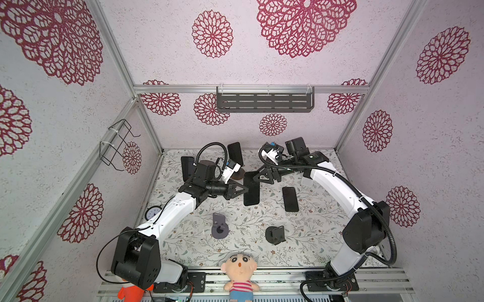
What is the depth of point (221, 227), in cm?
84.9
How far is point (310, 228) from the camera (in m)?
0.902
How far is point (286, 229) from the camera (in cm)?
90.3
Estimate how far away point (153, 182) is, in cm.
110.1
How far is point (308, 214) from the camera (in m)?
0.951
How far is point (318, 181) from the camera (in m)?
0.584
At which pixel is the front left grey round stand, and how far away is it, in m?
(220, 229), 0.846 m
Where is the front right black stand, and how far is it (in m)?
(273, 232), 0.803 m
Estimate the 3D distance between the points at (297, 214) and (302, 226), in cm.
6.3
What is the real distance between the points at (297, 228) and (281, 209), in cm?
11.6
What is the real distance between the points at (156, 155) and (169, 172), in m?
0.233
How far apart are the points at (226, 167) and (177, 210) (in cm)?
25.2
